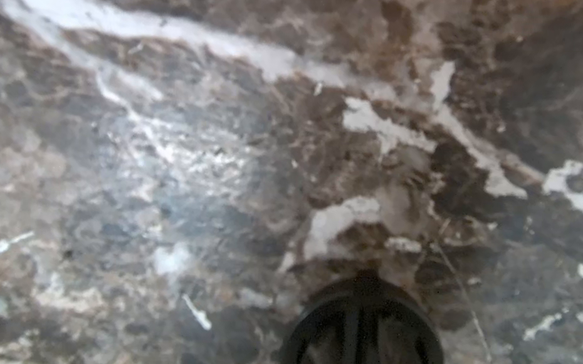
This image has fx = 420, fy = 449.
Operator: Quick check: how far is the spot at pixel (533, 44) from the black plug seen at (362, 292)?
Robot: about 6.1 centimeters
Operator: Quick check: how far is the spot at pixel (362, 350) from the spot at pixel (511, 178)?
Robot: about 4.8 centimeters
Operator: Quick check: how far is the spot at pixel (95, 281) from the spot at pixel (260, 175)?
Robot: about 4.5 centimeters
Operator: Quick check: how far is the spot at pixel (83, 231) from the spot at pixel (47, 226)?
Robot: about 0.8 centimeters
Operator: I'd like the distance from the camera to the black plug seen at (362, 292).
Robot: about 9.6 centimeters
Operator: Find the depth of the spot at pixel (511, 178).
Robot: about 8.5 centimeters
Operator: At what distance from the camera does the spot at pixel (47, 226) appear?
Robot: about 10.4 centimeters
